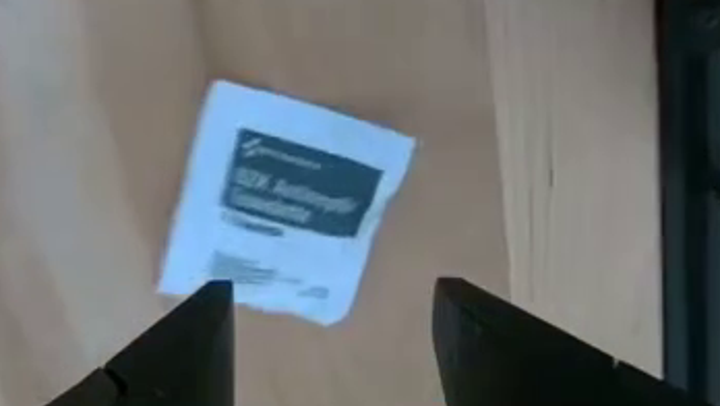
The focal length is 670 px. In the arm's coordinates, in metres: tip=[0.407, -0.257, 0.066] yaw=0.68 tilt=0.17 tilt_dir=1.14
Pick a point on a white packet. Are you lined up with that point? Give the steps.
White packet: pixel (296, 168)
Going straight down, the gripper lands at: (273, 197)
Offset right in the image ≈ 0.006 m
Offset up in the image ≈ 0.007 m
Image right, in the arm's axes = (cos(yaw), sin(yaw)) = (cos(0.68), sin(0.68)) = (0.778, 0.629)
Image up, in the arm's axes = (-sin(yaw), cos(yaw)) = (-0.629, 0.778)
Move = offset right × image right + offset up × image up = 0.006 × (0.778, 0.629) + 0.007 × (-0.629, 0.778) = (0.000, 0.009) m
New position = tip + move = (0.407, -0.257) + (0.000, 0.009) = (0.407, -0.248) m
Distance to move = √(0.000² + 0.009²) = 0.009 m
Lined up (within 0.02 m)? 0.009 < 0.02, so yes
